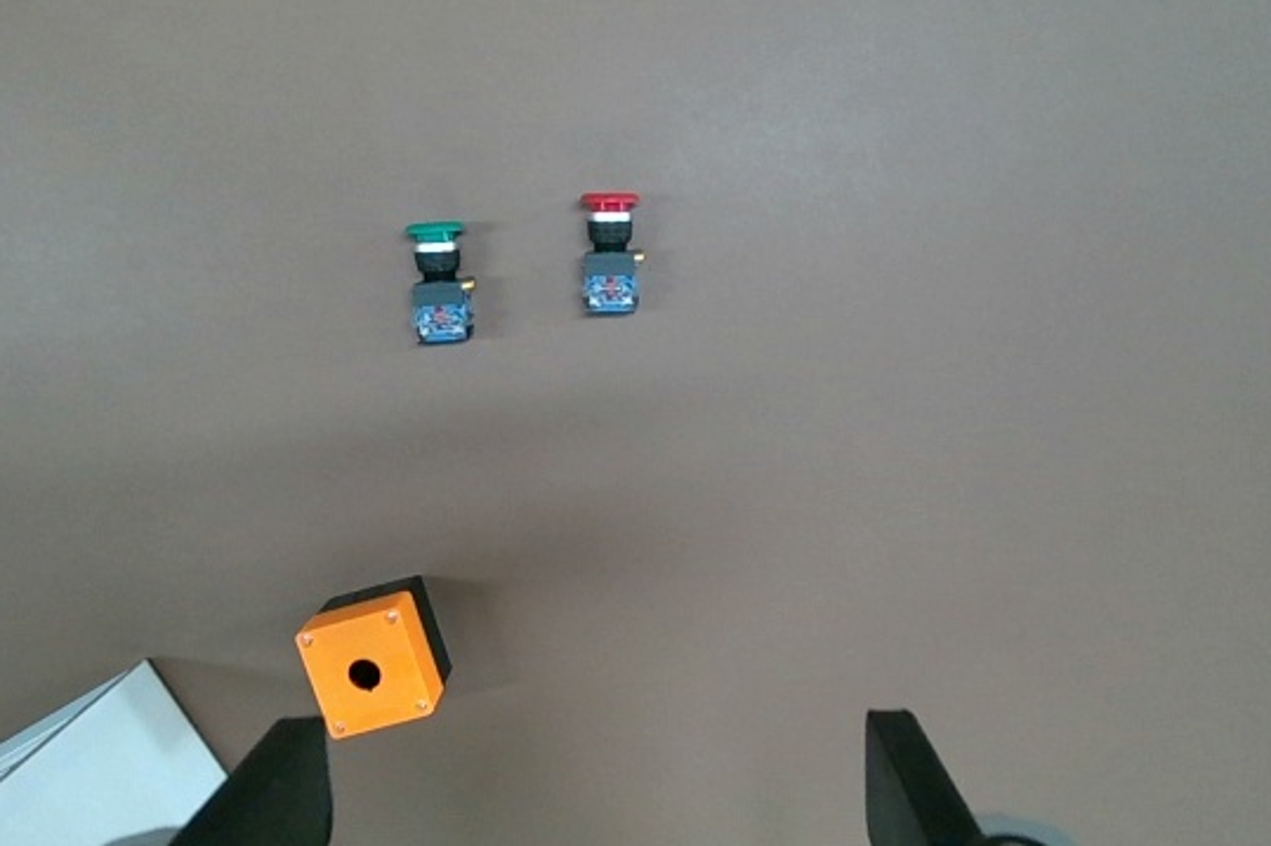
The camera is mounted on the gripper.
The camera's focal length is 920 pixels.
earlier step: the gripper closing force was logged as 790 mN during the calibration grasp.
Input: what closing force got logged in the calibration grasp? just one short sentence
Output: the logged closing force was 790 mN.
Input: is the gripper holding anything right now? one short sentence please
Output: no, there's nothing held between the gripper's fingers.
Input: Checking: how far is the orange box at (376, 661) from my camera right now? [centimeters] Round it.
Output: 59 cm
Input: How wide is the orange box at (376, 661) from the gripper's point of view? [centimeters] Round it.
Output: 9 cm
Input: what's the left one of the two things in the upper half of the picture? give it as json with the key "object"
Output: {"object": "push button switch with a green cap"}
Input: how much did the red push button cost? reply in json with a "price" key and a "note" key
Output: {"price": null, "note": "can't tell the price from a photo"}
